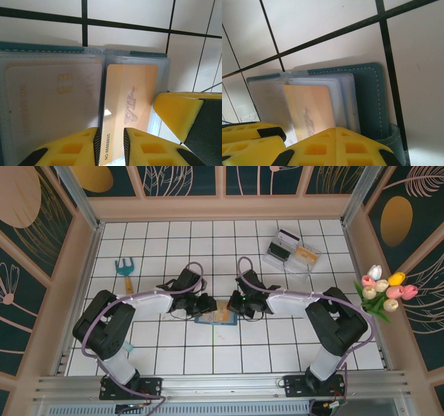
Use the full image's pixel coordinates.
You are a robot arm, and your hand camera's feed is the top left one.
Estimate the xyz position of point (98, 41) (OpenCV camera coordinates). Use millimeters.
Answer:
(-8, -30, 98)

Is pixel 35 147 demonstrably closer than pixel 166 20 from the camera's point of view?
Yes

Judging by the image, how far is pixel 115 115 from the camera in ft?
0.346

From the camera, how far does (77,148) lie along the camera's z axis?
0.234ft

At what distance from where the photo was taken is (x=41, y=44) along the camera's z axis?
7.6 centimetres

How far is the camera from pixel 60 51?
0.082 metres

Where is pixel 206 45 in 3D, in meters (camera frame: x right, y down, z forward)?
(0.153, -0.061, 0.215)

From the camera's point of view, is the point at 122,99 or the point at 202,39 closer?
the point at 122,99

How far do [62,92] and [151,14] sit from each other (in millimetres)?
103

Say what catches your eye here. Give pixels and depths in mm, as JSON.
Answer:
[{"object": "yellow-orange card", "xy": [130, 100], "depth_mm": 112}]

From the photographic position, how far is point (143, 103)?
0.123 meters

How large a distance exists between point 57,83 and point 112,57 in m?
0.041

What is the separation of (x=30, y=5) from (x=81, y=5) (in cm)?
2.8

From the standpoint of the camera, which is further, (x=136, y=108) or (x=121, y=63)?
(x=136, y=108)

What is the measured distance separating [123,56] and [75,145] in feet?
0.214

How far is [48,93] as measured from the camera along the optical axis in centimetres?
7.3

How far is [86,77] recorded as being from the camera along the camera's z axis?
0.086 meters

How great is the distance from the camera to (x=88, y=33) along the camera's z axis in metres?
0.091
